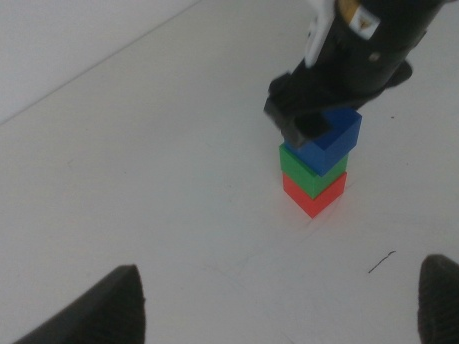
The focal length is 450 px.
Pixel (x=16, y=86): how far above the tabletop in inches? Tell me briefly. Relative to the tabletop, the height of pixel (x=16, y=86) is 2.1 in.
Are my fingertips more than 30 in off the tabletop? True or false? False
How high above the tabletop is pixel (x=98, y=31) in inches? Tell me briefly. Relative to the tabletop, the height of pixel (x=98, y=31) is 2.5 in.
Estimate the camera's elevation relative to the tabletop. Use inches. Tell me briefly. The lens's height over the tabletop is 18.7 in.
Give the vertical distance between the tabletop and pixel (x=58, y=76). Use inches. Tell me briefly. Measured up from the tabletop, pixel (x=58, y=76) is at 1.3 in.
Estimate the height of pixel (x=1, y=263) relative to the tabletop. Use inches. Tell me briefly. Pixel (x=1, y=263) is 0.0 in above the tabletop.
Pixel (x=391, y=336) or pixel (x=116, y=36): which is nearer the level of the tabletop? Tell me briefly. The one that's lower is pixel (x=391, y=336).
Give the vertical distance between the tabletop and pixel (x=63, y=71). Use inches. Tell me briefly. Pixel (x=63, y=71) is 1.4 in above the tabletop.
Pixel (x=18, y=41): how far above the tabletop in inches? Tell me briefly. Measured up from the tabletop, pixel (x=18, y=41) is at 4.1 in.
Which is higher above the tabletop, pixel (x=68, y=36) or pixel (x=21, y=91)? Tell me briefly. Of pixel (x=68, y=36) and pixel (x=21, y=91), pixel (x=68, y=36) is higher.
